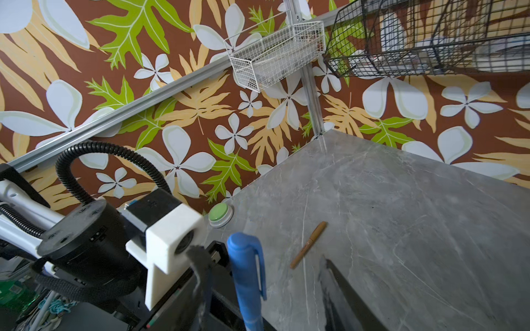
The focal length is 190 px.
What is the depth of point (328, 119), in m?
0.818
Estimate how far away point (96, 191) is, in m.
0.565
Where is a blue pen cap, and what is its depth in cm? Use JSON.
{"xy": [243, 245], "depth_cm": 9.0}
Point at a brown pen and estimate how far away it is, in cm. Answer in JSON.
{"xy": [313, 237], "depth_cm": 46.6}
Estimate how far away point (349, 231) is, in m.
0.450
